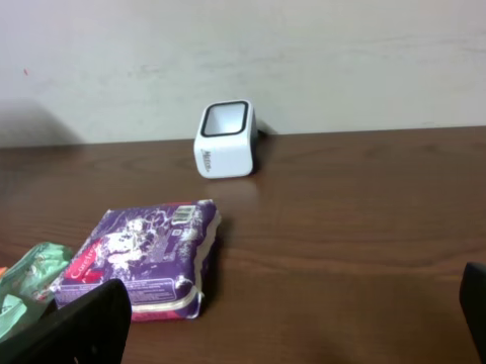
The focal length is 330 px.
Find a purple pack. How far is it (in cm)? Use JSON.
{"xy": [148, 246], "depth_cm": 30.0}
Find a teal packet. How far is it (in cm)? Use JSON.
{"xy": [12, 306], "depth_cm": 28.9}
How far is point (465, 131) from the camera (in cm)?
54.4
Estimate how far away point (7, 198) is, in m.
0.557
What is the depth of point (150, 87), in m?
0.638
